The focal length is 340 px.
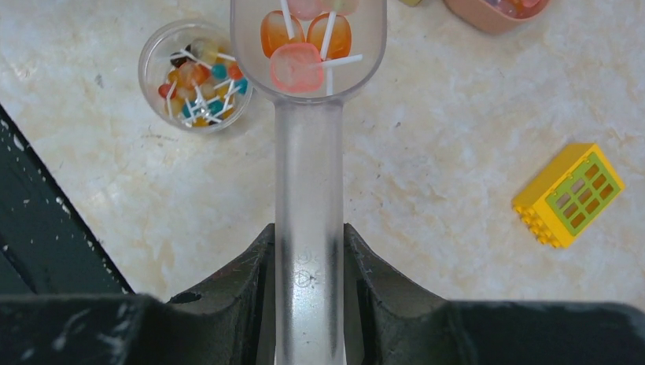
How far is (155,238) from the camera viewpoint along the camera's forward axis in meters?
0.315

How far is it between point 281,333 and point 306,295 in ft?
0.053

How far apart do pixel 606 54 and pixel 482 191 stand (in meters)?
0.214

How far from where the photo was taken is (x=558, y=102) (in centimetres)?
37.7

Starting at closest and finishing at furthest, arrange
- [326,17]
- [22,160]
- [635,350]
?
[635,350]
[326,17]
[22,160]

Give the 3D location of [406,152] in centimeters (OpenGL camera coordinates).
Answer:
(8.6, 3.1, -35.1)

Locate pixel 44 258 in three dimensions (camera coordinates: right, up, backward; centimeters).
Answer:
(-24.7, -6.7, -29.8)

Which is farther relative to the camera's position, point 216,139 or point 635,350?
point 216,139

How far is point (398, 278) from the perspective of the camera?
0.089 m

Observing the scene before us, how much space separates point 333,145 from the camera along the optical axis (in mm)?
123

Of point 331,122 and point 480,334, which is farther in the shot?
point 331,122

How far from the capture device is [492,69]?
0.361 metres

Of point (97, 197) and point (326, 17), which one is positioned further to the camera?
point (97, 197)

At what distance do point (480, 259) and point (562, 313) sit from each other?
38.0cm

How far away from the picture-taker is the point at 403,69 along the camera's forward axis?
34.5 centimetres

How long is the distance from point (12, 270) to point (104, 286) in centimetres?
7.3

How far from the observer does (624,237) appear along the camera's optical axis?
40.4 centimetres

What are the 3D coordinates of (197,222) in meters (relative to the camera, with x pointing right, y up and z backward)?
(-0.118, -0.038, -0.321)

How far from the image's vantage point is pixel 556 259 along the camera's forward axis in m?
0.391

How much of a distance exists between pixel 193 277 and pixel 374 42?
0.283 meters

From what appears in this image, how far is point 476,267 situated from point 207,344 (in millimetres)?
382

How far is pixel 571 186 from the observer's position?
34.8cm

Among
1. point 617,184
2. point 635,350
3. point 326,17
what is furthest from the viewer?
point 617,184
